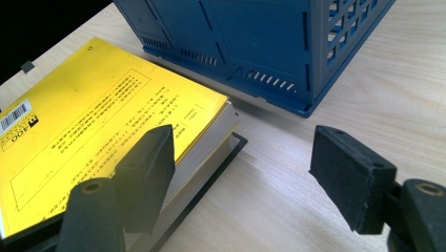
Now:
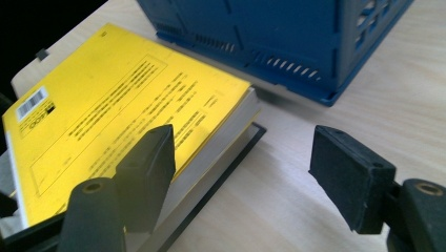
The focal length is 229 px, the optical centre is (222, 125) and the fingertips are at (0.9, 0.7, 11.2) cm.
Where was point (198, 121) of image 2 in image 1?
[178, 133]
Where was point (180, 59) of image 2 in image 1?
[163, 73]
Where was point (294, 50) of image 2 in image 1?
[271, 65]
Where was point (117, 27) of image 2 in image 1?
[103, 41]
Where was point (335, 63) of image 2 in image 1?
[308, 77]
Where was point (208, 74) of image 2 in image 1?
[189, 88]
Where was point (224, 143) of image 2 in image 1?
[204, 153]
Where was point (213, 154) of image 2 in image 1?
[192, 165]
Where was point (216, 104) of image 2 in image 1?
[195, 117]
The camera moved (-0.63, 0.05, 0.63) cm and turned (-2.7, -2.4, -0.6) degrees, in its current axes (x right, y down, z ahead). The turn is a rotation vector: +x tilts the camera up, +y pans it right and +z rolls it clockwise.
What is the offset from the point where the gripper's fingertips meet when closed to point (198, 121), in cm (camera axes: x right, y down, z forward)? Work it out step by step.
In image 1: (178, 133)
Lens distortion: small
With the camera's turn undone = (178, 133) rotated by (2.7, 2.4, 0.6) degrees = (188, 122)
Shift in x = 188 - 198 = -10 px
Pixels from centre = 188 - 222 = -34 px
Depth = (focal length × move right - pixels from centre × move ahead) / shift = (229 × (-0.63) - (-34) × 0.63) / (-10) = (-144.27 - (-21.42)) / (-10) = -122.85 / (-10) = 12.3 cm
Right of the camera = (x - centre x) × depth / focal length = (198 - 222) × 12.3 / 229 = -1.3 cm
Down from the camera = (y - centre y) × depth / focal length = (121 - 125) × 12.3 / 229 = -0.2 cm
From the fingertips = (right, down, depth) - fingertips = (-1.3, -0.2, 12.3) - (0.9, 0.7, 11.2) = (-2.2, -0.9, 1.1) cm
Would the fingertips close on that exact spot? maybe
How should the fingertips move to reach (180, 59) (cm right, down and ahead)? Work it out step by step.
In image 1: (163, 73)
Lens distortion: small
With the camera's turn undone = (163, 73) rotated by (2.7, 2.4, 0.6) degrees = (173, 62)
Shift in x = 173 - 180 = -7 px, too small to triangulate
Depth ≈ 17.0 cm
Right of the camera = (x - centre x) × depth / focal length = (180 - 222) × 17.0 / 229 = -3.1 cm
Down from the camera = (y - centre y) × depth / focal length = (59 - 125) × 17.0 / 229 = -4.9 cm
From the fingertips = (right, down, depth) - fingertips = (-3.1, -4.9, 17.0) - (0.9, 0.7, 11.2) = (-4.0, -5.6, 5.8) cm
Would the fingertips close on that exact spot? no
